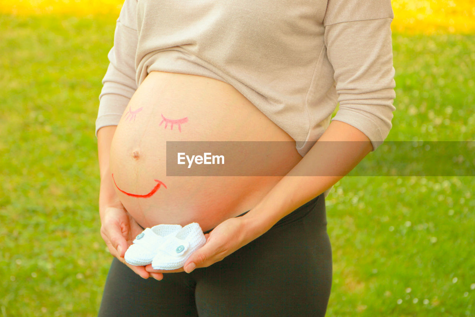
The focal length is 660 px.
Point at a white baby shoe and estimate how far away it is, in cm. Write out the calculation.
Location: (149, 243)
Edges: (127, 262), (179, 225)
Size in the image = √((179 − 127)² + (262 − 225)²) = 64 px
Actual size ≈ 9.0 cm
Depth = focal length × actual size / size in the image = 660 × 9.0 / 64 = 92.8 cm
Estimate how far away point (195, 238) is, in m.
0.922
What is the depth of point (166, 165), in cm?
98.0
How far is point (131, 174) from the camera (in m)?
1.008
